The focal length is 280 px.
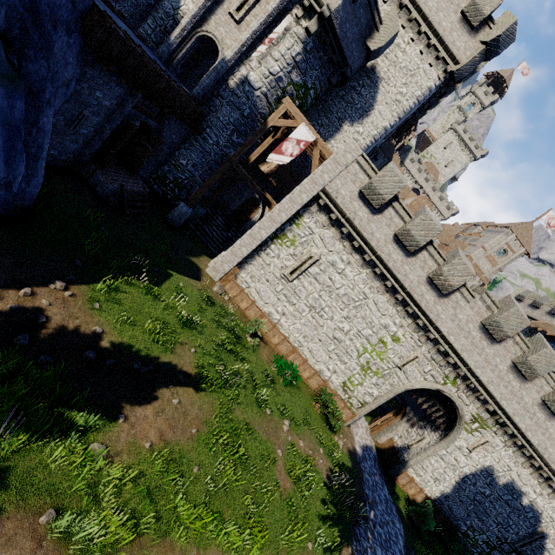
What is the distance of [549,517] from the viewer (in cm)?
1849

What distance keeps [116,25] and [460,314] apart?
65.2 ft

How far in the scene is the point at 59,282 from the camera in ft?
26.3

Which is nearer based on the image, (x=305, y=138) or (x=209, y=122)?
(x=305, y=138)

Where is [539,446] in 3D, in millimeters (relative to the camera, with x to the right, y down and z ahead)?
(15931, 10280, 16902)

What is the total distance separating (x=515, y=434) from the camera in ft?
55.7

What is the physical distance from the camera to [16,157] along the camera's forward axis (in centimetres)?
700

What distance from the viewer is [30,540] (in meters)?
4.49

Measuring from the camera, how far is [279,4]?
14949 millimetres

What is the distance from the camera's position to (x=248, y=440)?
10.4 metres

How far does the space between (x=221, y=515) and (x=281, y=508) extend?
3.41 metres

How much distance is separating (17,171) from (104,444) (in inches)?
280

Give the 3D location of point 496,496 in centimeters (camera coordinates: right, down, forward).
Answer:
(1460, 1461, 1857)

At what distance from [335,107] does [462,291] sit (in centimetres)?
1490

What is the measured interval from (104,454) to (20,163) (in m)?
7.59

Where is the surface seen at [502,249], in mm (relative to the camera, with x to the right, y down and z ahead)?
(42416, -5318, 52497)

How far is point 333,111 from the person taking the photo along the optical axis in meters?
19.8

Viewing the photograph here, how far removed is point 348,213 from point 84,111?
12.3 metres

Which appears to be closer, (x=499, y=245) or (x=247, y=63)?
(x=247, y=63)

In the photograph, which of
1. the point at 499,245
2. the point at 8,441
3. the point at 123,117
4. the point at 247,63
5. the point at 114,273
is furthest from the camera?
the point at 499,245

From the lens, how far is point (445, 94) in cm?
2363

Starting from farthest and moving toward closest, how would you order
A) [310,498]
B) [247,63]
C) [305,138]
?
[247,63], [305,138], [310,498]

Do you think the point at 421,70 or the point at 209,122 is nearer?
the point at 209,122
